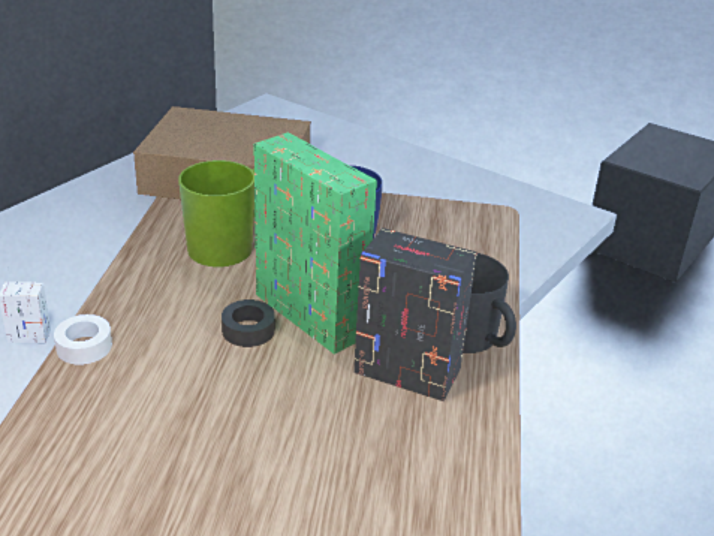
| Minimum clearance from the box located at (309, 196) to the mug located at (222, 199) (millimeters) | 57 millimeters |
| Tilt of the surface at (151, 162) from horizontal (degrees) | 89° |
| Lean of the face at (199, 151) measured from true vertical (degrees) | 88° |
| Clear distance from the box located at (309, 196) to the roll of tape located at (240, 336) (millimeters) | 15 millimeters |
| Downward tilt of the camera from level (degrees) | 34° |
